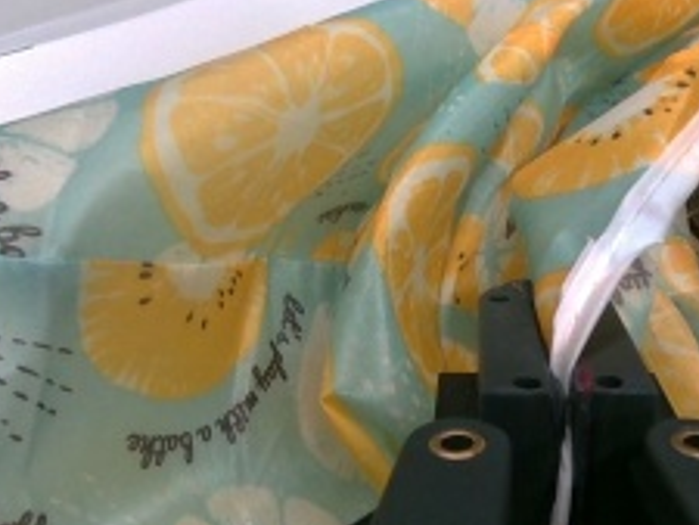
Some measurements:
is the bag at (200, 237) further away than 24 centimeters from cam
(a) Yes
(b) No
b
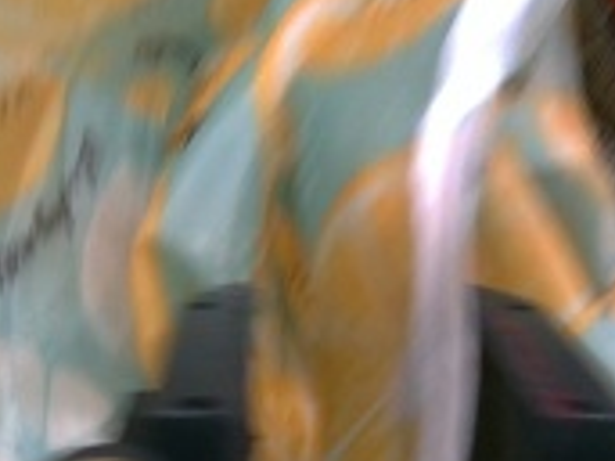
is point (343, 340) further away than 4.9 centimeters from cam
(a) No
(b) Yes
b
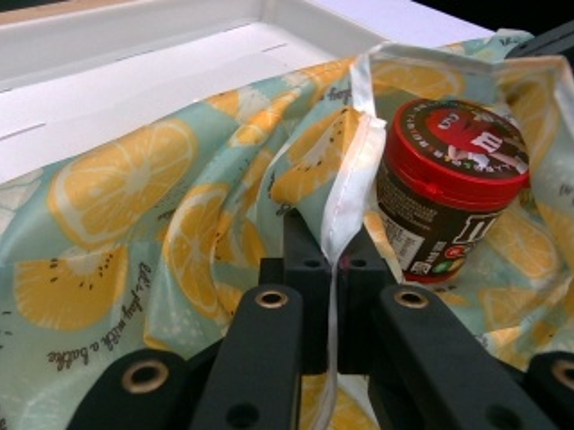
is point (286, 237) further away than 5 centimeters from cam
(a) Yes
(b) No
a
